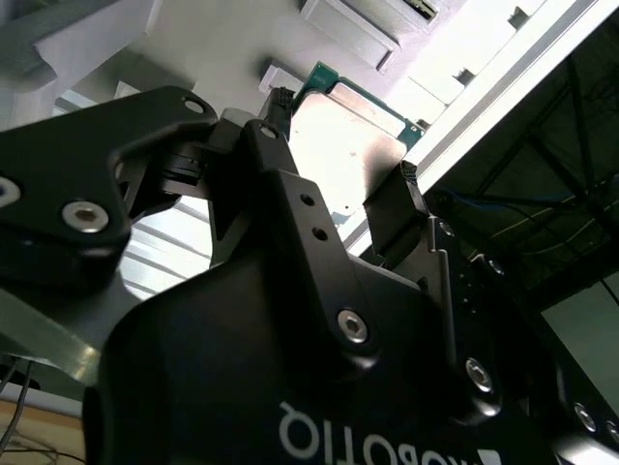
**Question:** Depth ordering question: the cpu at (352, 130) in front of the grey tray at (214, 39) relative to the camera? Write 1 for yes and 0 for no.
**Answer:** 1

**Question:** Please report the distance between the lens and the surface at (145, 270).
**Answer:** Approximately 14.3 in

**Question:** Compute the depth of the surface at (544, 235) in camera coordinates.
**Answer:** Approximately 55.4 in

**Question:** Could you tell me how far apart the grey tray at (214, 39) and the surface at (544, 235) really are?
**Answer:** Approximately 59.6 in

